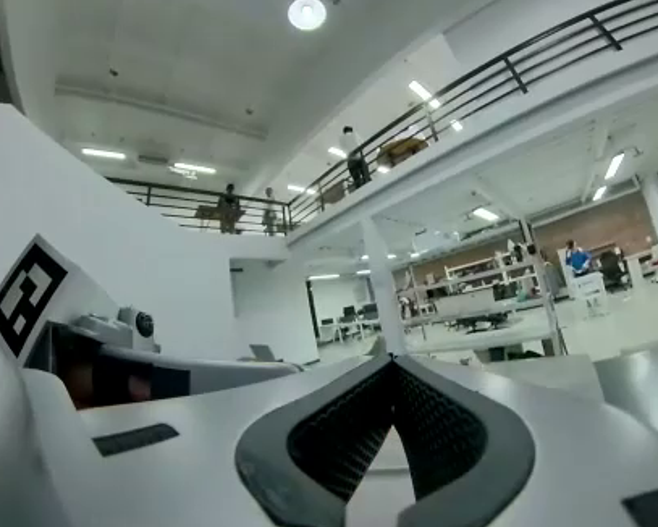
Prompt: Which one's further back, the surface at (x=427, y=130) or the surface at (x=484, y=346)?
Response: The surface at (x=427, y=130)

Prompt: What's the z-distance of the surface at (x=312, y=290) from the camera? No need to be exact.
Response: 23 feet

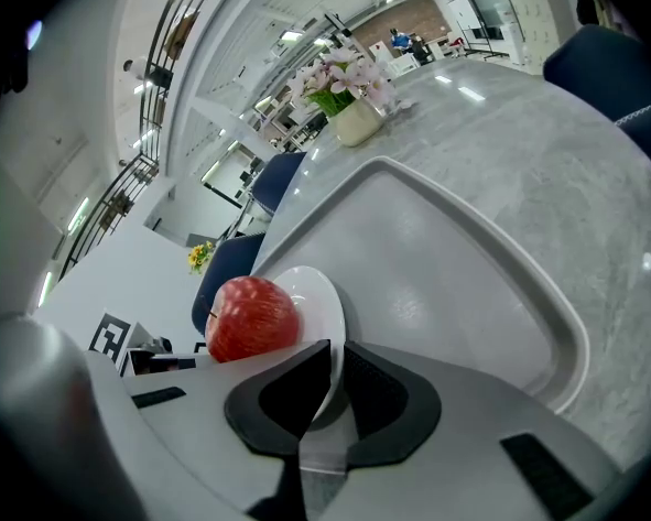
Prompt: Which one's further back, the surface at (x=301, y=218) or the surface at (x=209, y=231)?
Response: The surface at (x=209, y=231)

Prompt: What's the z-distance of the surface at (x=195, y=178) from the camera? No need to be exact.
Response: 14 feet

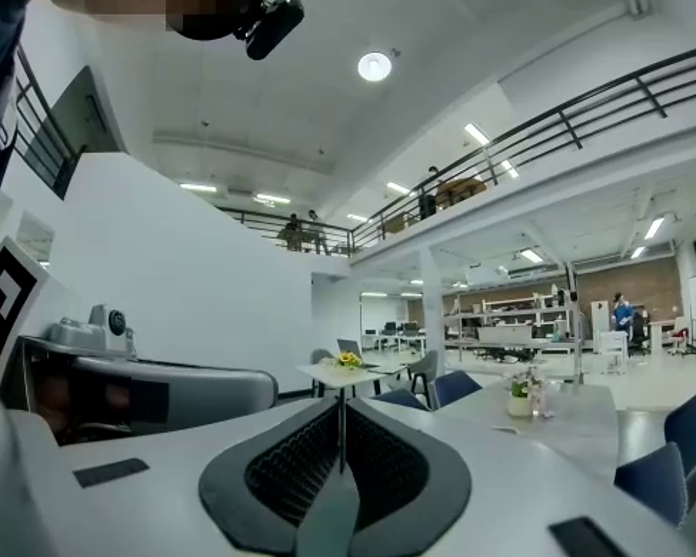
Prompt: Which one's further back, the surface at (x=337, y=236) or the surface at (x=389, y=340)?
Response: The surface at (x=389, y=340)

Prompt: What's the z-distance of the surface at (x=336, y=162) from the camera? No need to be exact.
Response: 19 feet

